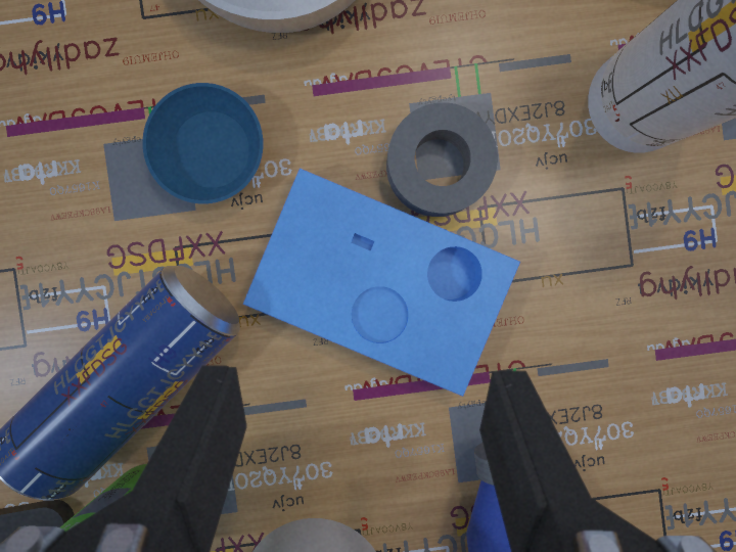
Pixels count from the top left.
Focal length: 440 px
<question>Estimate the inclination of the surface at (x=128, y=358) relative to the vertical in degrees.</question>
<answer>About 90 deg.</answer>
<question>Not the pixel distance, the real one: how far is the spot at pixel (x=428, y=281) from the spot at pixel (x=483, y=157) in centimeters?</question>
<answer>About 7.7 cm.</answer>
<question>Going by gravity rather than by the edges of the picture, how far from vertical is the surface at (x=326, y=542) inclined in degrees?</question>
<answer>About 1 deg.</answer>
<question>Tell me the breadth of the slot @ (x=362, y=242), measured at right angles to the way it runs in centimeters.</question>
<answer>About 0.6 cm.</answer>
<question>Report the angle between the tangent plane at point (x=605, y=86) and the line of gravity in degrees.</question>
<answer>About 1 deg.</answer>
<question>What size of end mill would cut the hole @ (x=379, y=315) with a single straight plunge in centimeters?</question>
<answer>About 3.2 cm.</answer>
